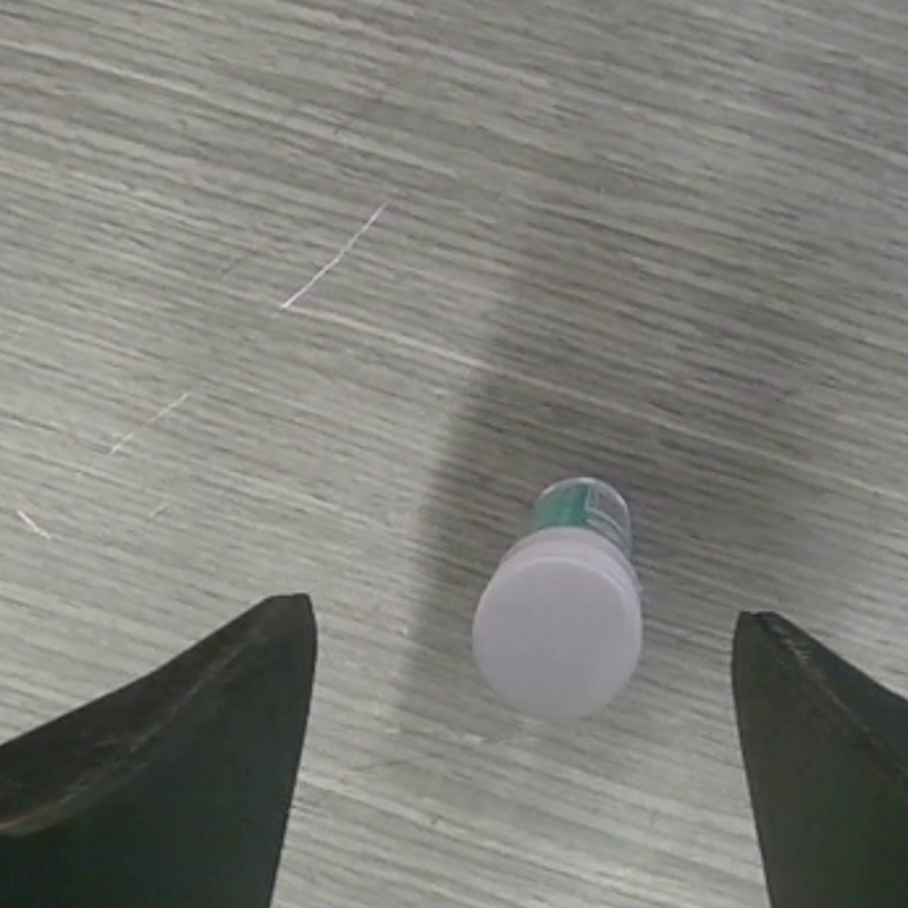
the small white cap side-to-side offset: 9 millimeters right
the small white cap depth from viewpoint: 144 millimeters
